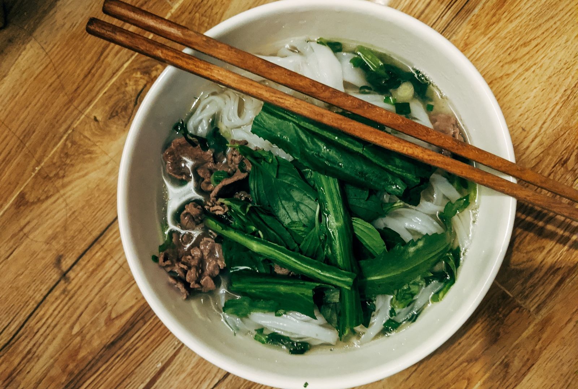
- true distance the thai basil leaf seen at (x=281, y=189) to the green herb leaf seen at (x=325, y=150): 2.9 cm
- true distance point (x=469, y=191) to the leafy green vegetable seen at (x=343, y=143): 7.5 cm
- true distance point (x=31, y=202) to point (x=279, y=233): 14.6 cm
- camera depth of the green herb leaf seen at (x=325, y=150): 21.1 cm
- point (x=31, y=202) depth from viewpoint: 25.5 cm
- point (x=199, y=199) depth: 24.2 cm
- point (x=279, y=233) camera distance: 22.3 cm
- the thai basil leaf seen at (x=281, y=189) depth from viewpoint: 21.7 cm
